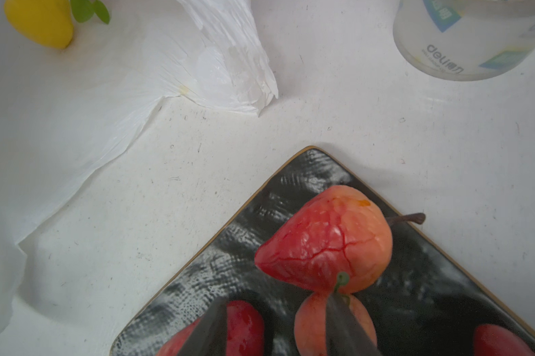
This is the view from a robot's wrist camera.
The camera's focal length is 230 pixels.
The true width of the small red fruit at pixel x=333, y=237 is 5.4 cm.
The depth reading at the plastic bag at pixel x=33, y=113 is 27.3 cm.
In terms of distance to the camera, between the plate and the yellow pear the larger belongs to the yellow pear.
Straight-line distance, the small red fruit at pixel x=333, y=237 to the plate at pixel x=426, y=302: 7.0 cm.
